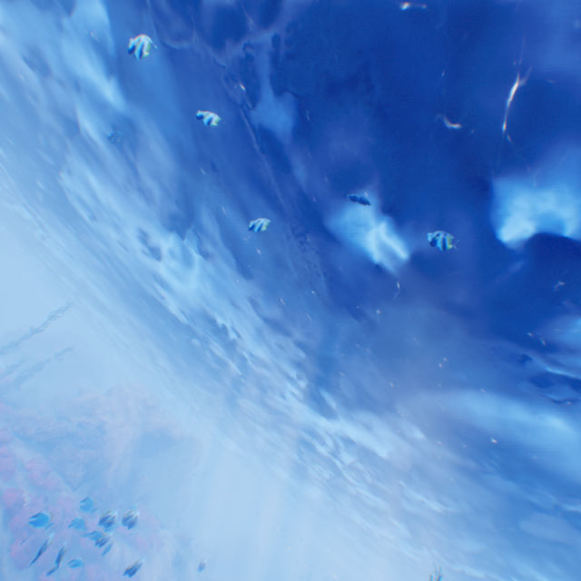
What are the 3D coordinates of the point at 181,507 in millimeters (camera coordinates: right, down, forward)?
(-12615, 24968, 33500)

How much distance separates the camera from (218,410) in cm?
3362

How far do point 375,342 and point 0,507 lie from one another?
1719 centimetres

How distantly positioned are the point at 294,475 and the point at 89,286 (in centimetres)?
3015

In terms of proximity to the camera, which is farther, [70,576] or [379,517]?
[379,517]

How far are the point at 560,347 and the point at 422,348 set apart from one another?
10.6 feet

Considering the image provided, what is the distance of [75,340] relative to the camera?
41781 millimetres

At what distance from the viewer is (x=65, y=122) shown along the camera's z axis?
40.9ft

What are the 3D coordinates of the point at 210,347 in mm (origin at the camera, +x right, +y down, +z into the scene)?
(-5730, 4047, 20719)

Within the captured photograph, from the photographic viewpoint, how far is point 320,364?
43.7 feet

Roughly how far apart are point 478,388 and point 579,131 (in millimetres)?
7076

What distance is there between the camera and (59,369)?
38.9 metres

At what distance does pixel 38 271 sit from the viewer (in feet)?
144

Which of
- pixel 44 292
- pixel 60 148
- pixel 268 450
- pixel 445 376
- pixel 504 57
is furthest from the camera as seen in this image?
pixel 44 292

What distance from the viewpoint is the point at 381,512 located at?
74.4 ft

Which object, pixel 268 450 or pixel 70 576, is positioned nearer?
pixel 70 576

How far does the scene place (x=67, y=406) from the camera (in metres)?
25.2

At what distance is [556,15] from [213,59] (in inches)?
254

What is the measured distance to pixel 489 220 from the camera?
5812 millimetres

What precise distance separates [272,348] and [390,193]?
1045 cm

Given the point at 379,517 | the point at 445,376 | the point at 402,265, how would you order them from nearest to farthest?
the point at 402,265 → the point at 445,376 → the point at 379,517

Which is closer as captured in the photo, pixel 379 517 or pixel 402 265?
pixel 402 265

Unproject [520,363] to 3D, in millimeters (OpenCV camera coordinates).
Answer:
(5920, 1880, 7473)
